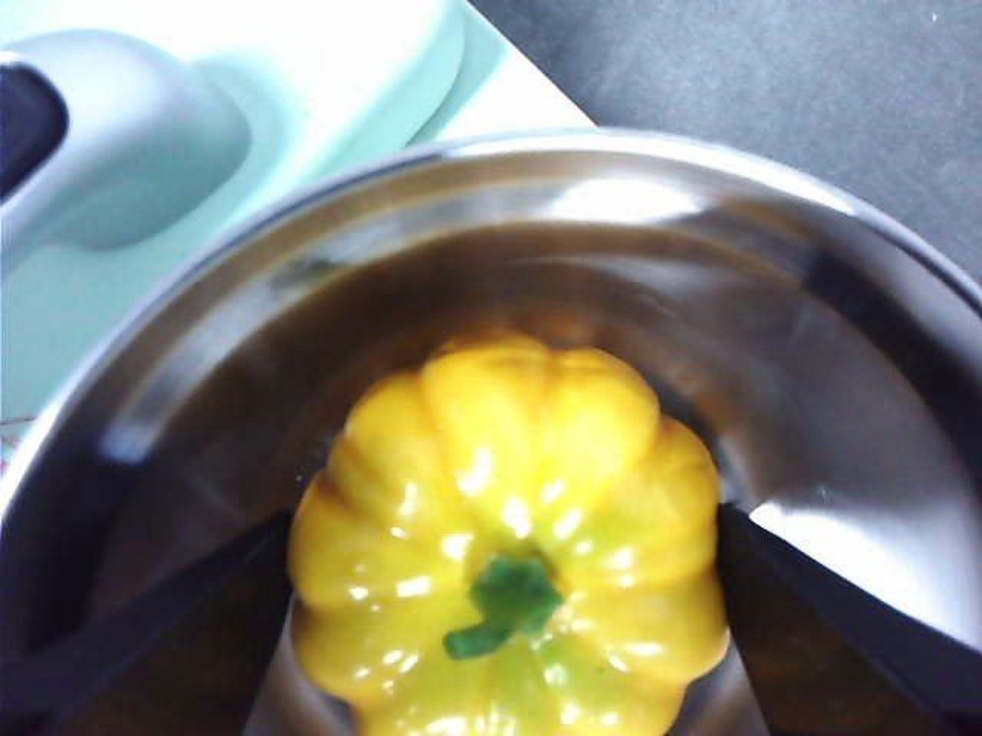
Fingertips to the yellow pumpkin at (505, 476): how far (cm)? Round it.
3
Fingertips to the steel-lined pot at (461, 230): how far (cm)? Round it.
5
